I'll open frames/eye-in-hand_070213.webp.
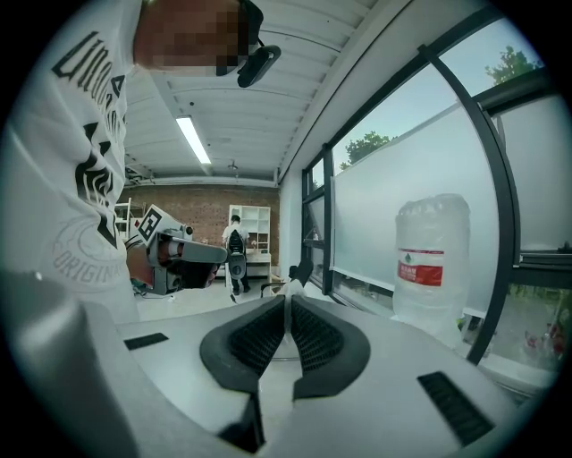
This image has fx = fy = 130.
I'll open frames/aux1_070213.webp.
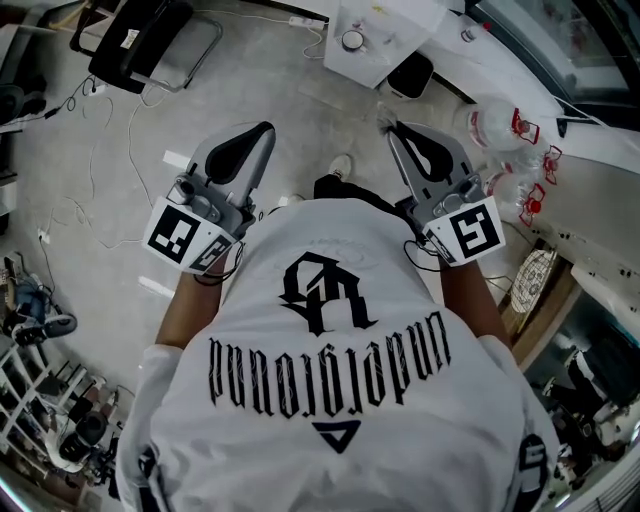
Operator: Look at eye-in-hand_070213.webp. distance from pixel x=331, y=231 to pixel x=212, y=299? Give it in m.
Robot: A straight line from pixel x=331, y=231 to pixel x=212, y=299 would be 2.38 meters long.
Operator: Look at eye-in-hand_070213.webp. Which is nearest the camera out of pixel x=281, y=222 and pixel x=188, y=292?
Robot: Between pixel x=188, y=292 and pixel x=281, y=222, the nearer to the camera turns out to be pixel x=188, y=292.
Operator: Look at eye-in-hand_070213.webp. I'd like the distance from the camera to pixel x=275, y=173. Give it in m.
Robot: Measured from the camera, pixel x=275, y=173 is 3.36 meters away.
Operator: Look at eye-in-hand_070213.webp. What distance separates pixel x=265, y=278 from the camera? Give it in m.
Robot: In camera coordinates, pixel x=265, y=278 has a depth of 3.29 meters.
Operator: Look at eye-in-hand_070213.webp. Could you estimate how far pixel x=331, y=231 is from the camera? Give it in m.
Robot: The distance between the lens and pixel x=331, y=231 is 1.81 meters.
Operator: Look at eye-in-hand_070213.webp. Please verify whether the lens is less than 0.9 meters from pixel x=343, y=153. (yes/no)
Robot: No.
